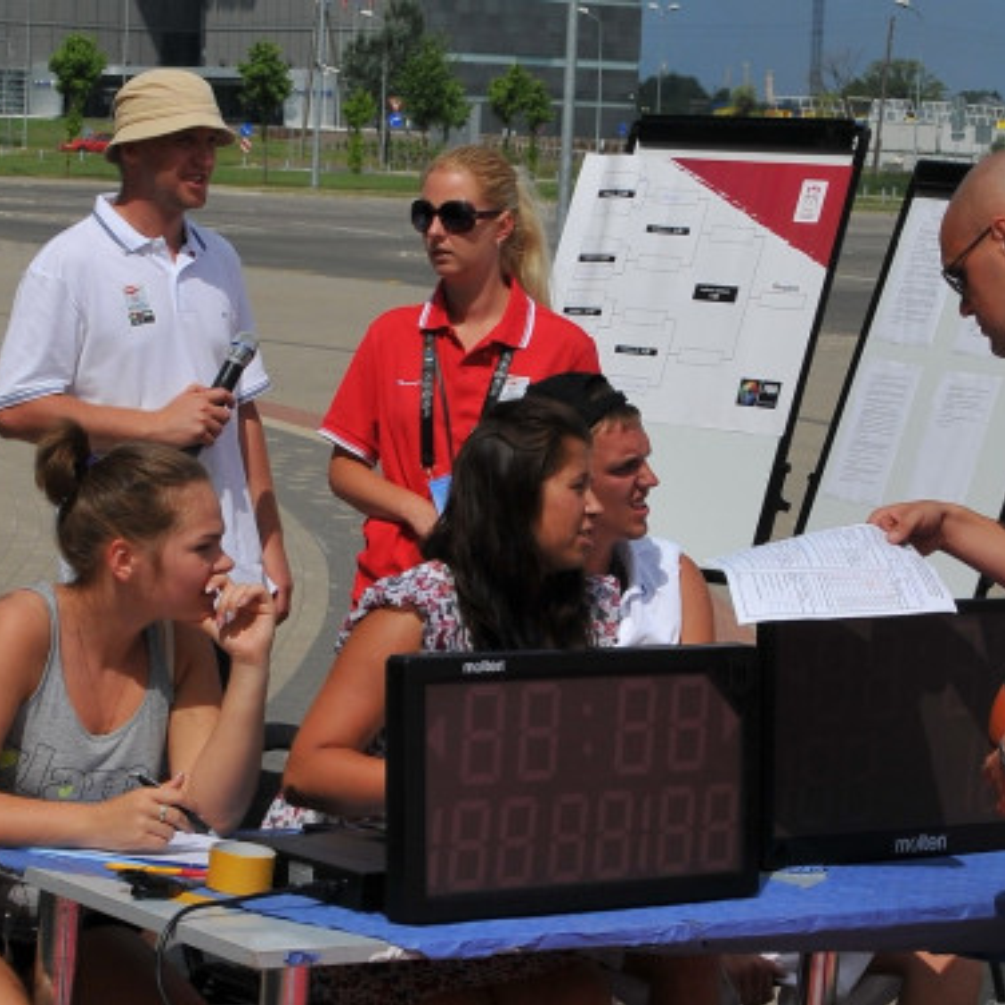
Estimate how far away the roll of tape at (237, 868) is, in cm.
411.3
